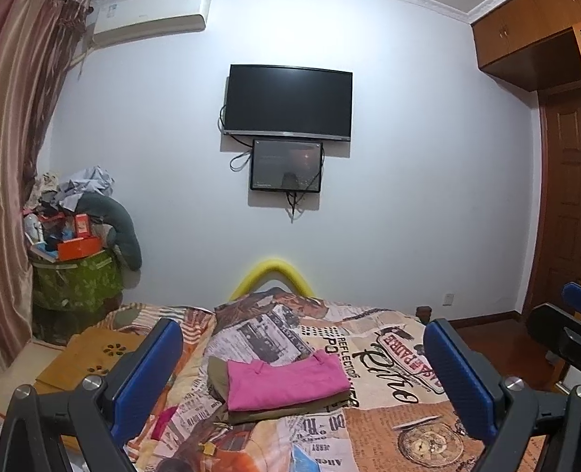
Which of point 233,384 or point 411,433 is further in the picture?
point 233,384

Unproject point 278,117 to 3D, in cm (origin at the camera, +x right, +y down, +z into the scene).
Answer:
(-7.1, -67.3, 155.9)

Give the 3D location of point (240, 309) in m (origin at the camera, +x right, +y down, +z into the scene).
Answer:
(-0.168, 0.247, 0.950)

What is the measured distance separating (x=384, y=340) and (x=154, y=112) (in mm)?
1737

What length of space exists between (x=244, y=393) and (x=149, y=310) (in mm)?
743

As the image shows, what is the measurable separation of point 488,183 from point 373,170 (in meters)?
0.98

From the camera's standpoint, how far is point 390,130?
1684 mm

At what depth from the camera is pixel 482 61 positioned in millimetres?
1567

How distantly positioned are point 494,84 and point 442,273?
160.7 centimetres

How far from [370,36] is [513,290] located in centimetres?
235.7

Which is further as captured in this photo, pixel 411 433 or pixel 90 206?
pixel 90 206

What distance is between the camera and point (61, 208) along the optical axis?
1360 millimetres

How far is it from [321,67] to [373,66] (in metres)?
0.35

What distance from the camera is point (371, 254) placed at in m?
1.80

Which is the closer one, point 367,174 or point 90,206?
point 90,206

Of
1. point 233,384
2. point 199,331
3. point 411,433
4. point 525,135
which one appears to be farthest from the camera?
point 525,135

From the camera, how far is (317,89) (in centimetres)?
155.1

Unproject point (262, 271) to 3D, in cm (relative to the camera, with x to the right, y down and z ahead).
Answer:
(-16.6, 21.1, 171.6)

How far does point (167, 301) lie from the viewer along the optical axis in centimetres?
172.6

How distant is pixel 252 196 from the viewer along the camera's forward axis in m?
1.68

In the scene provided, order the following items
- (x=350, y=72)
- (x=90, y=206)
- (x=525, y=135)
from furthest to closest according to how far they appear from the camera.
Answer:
(x=525, y=135) → (x=350, y=72) → (x=90, y=206)

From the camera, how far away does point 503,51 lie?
4.260 ft

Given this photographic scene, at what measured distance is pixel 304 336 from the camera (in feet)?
2.73
